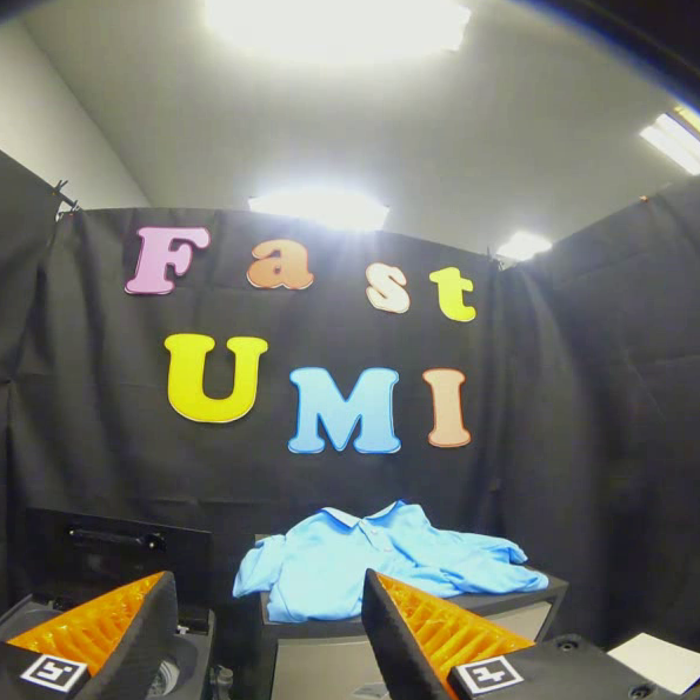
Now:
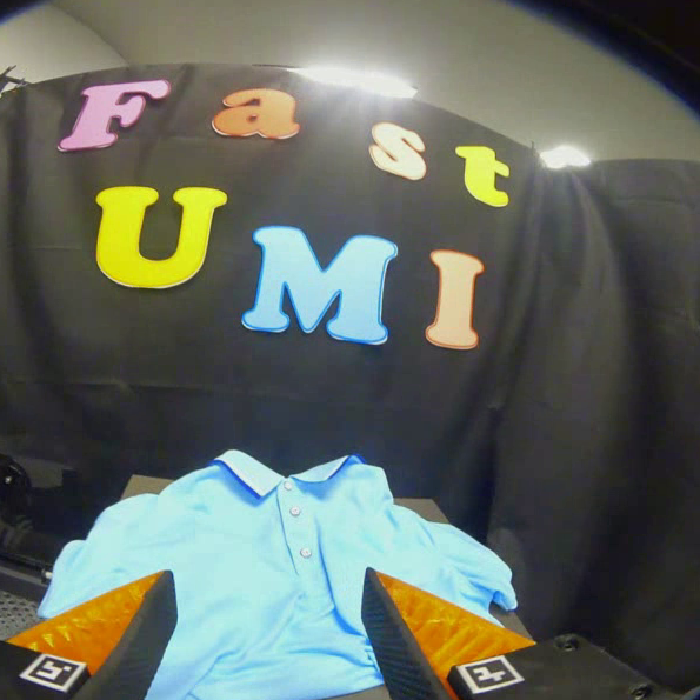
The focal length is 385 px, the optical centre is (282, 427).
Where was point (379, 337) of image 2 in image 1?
[394, 447]
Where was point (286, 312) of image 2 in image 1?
[321, 436]
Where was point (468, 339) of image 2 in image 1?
[463, 437]
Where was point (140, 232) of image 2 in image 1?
[203, 375]
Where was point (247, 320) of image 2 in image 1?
[292, 446]
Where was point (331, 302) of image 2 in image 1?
[354, 425]
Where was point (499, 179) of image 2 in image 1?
[466, 295]
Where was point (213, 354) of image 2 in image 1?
[267, 474]
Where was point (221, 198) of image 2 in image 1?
[263, 346]
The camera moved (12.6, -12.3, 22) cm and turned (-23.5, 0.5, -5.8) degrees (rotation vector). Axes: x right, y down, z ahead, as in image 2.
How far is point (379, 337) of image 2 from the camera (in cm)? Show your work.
Same point in image 1: (394, 447)
Lens distortion: too large to triangulate
Depth ≈ 93.5 cm
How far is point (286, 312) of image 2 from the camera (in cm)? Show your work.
Same point in image 1: (321, 436)
Lens distortion: too large to triangulate
Depth ≈ 89.4 cm
